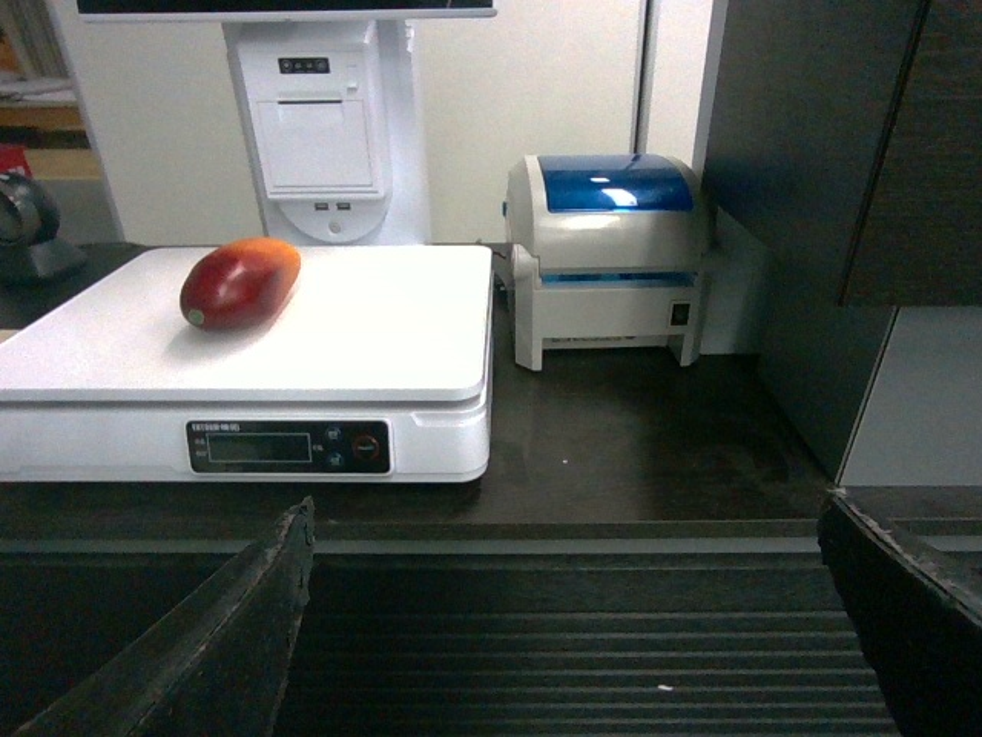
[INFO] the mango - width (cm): 7.5
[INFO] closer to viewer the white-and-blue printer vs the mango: mango
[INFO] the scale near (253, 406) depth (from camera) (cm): 38.6
